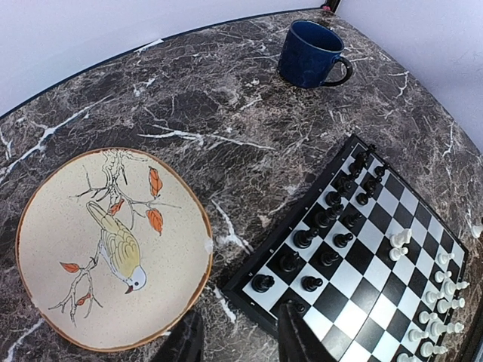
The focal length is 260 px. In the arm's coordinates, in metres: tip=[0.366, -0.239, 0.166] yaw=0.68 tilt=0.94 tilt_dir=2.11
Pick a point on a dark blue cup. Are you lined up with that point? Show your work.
Dark blue cup: pixel (312, 49)
Spot straight below the gripper: (211, 316)
Gap right in the picture ≈ 0.123 m
Gap up in the picture ≈ 0.320 m
Picture right, in the arm's axes = (cos(yaw), sin(yaw)) = (cos(0.68), sin(0.68)) = (0.778, 0.629)
Picture up, in the arm's axes = (-sin(yaw), cos(yaw)) = (-0.629, 0.778)
Move = gap right × picture right + gap up × picture up = 0.123 × (0.778, 0.629) + 0.320 × (-0.629, 0.778) = (-0.106, 0.326) m
New position = tip + move = (0.366, -0.239) + (-0.106, 0.326) = (0.260, 0.087) m
Distance to move = √((-0.106)² + 0.326²) = 0.343 m
Lined up (within 0.02 m)? 0.343 ≥ 0.02, so no
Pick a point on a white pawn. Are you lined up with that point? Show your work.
White pawn: pixel (443, 258)
Spot straight below the gripper: (211, 316)
Gap right in the picture ≈ 0.312 m
Gap up in the picture ≈ 0.037 m
Picture right, in the arm's axes = (cos(yaw), sin(yaw)) = (cos(0.68), sin(0.68)) = (0.778, 0.629)
Picture up, in the arm's axes = (-sin(yaw), cos(yaw)) = (-0.629, 0.778)
Move = gap right × picture right + gap up × picture up = 0.312 × (0.778, 0.629) + 0.037 × (-0.629, 0.778) = (0.219, 0.225) m
New position = tip + move = (0.366, -0.239) + (0.219, 0.225) = (0.585, -0.014) m
Distance to move = √(0.219² + 0.225²) = 0.314 m
Lined up (within 0.02 m)? 0.314 ≥ 0.02, so no
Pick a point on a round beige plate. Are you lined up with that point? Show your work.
Round beige plate: pixel (115, 243)
Spot straight below the gripper: (211, 316)
Gap right in the picture ≈ -0.096 m
Gap up in the picture ≈ 0.064 m
Picture right, in the arm's axes = (cos(yaw), sin(yaw)) = (cos(0.68), sin(0.68)) = (0.778, 0.629)
Picture up, in the arm's axes = (-sin(yaw), cos(yaw)) = (-0.629, 0.778)
Move = gap right × picture right + gap up × picture up = -0.096 × (0.778, 0.629) + 0.064 × (-0.629, 0.778) = (-0.115, -0.011) m
New position = tip + move = (0.366, -0.239) + (-0.115, -0.011) = (0.251, -0.250) m
Distance to move = √((-0.115)² + (-0.011)²) = 0.116 m
Lined up (within 0.02 m)? 0.116 ≥ 0.02, so no
